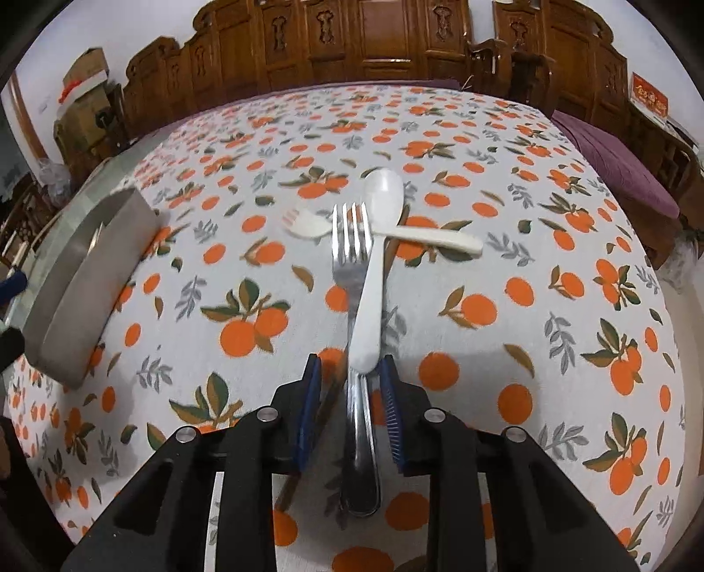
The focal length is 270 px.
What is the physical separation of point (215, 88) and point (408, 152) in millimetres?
1377

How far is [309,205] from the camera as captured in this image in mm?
209

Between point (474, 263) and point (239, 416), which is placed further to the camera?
point (474, 263)

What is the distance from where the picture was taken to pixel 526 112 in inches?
13.00

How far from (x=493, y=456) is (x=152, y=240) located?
1.026 ft

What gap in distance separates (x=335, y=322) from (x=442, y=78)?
1.131 metres

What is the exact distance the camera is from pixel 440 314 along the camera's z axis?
143mm

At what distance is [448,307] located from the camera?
14.5cm

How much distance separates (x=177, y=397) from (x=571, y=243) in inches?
11.81

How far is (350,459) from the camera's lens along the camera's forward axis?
4.23 inches

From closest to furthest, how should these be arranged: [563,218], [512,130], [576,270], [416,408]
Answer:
1. [416,408]
2. [576,270]
3. [563,218]
4. [512,130]

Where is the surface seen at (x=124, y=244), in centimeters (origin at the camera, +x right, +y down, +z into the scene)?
(-21.1, -4.9, 18.5)

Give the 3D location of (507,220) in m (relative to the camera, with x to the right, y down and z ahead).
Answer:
(0.121, -0.059, 0.177)

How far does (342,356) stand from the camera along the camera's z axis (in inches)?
5.39

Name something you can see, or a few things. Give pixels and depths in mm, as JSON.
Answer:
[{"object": "brown chopstick", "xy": [323, 415], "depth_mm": 121}, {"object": "white spoon", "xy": [374, 273], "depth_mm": 153}, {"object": "white plastic fork", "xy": [422, 236], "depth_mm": 167}, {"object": "metal fork", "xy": [352, 264], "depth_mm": 165}]

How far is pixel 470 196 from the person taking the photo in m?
0.196

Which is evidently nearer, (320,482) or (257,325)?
(320,482)

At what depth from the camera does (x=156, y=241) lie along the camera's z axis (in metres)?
0.219
